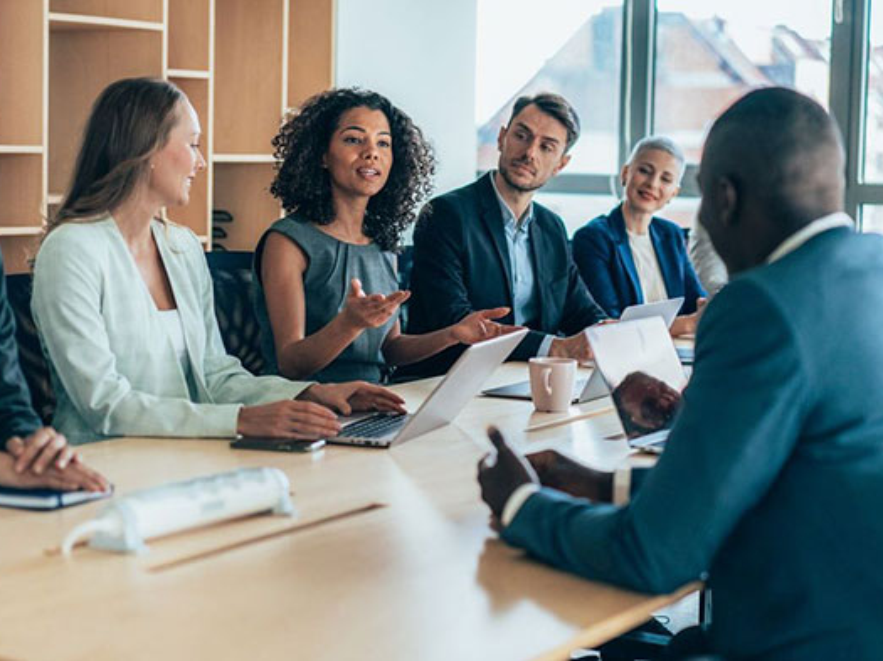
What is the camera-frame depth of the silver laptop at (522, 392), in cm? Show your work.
Edges: (482, 396), (603, 379)
Real size across the view ~ 26.3 cm
Size in the image = sqrt((603 - 482)**2 + (396 - 379)**2) = 122 px
Focal length ~ 1410 px
Distance = focal length * real size / size in the image = 1410 * 26.3 / 122 = 304.0 cm
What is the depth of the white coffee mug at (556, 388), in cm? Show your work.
Edges: (553, 357), (553, 413)
Real size across the view ~ 11.2 cm
Size in the image = 413 - 357 = 56 px
Distance = focal length * real size / size in the image = 1410 * 11.2 / 56 = 282.0 cm
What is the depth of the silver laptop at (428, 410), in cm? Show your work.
Edges: (336, 443), (527, 329)
Real size across the view ~ 39.5 cm
Size in the image = sqrt((527 - 336)**2 + (443 - 329)**2) = 222 px
Distance = focal length * real size / size in the image = 1410 * 39.5 / 222 = 250.9 cm
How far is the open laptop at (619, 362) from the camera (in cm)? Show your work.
Edges: (613, 322), (665, 438)
Real size across the view ~ 22.7 cm
Size in the image = sqrt((665 - 613)**2 + (438 - 322)**2) = 127 px
Distance = focal length * real size / size in the image = 1410 * 22.7 / 127 = 252.0 cm
